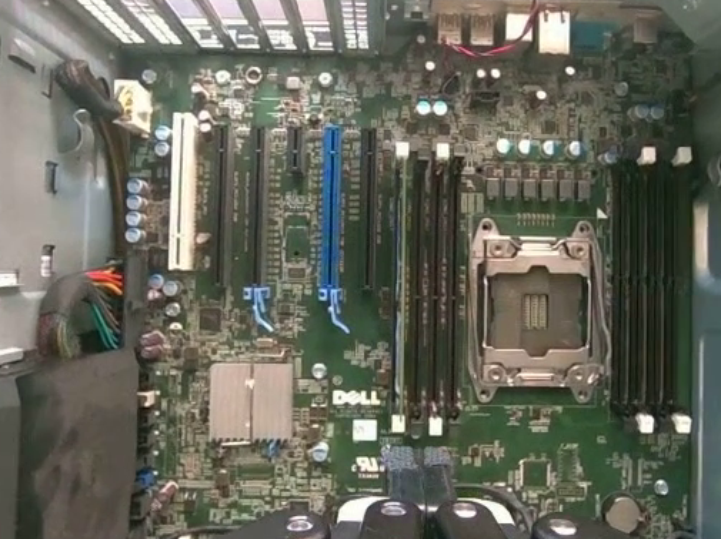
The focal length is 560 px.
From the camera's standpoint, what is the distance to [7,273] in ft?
0.783

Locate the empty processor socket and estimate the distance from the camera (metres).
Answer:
(534, 308), 0.318 metres

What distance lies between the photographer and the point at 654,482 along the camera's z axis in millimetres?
318

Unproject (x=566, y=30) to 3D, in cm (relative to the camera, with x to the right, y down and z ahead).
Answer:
(11.0, -12.8, 29.2)

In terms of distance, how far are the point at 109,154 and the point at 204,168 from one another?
2.05 inches

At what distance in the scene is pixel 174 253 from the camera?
31.3 centimetres

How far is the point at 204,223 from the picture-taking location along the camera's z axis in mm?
325

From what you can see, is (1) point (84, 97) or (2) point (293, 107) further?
(2) point (293, 107)

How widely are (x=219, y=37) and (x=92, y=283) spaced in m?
0.146

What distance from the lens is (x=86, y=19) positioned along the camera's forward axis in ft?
0.927

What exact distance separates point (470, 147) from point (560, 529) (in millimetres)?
263

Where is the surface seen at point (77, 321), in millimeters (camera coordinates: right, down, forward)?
(-139, 26, 284)

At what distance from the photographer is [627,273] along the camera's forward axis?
318 mm

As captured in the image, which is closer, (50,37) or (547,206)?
(50,37)

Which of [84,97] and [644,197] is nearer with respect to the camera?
[84,97]

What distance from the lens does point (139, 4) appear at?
0.884ft

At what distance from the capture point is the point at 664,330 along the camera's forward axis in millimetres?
317
